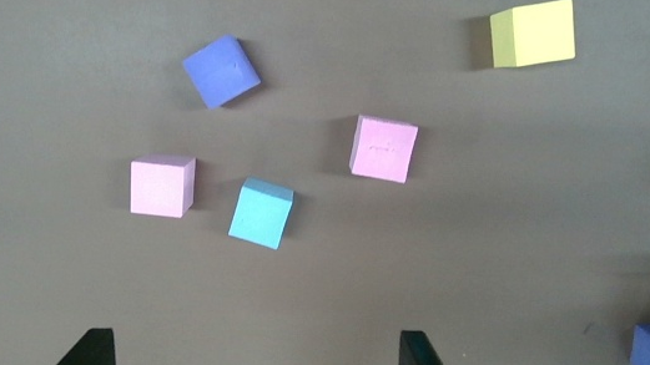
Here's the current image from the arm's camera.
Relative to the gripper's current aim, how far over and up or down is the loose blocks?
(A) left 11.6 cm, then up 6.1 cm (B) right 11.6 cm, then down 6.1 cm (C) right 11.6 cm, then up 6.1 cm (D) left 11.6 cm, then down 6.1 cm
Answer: (C) right 11.6 cm, then up 6.1 cm
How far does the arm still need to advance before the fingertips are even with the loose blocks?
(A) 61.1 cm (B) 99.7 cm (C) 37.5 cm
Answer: (C) 37.5 cm
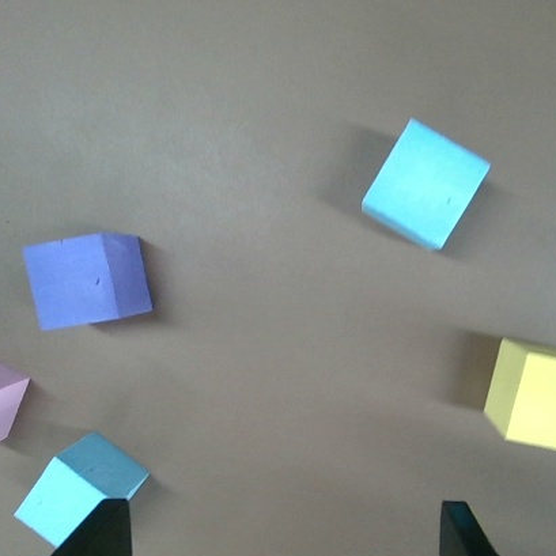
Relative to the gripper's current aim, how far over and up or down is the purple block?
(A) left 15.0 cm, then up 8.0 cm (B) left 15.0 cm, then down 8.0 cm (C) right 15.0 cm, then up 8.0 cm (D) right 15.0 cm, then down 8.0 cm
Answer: (A) left 15.0 cm, then up 8.0 cm
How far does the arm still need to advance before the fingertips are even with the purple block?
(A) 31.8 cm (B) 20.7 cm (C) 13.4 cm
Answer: (B) 20.7 cm
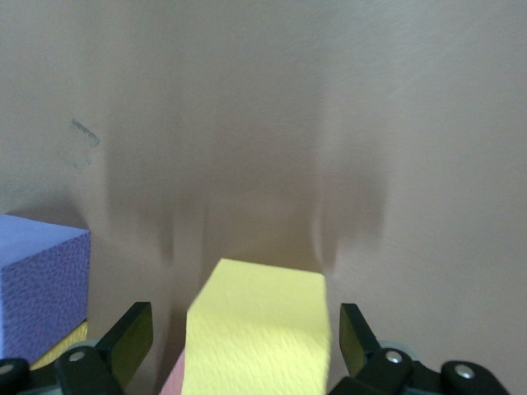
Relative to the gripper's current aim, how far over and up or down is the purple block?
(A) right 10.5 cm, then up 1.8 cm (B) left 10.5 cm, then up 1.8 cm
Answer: (B) left 10.5 cm, then up 1.8 cm
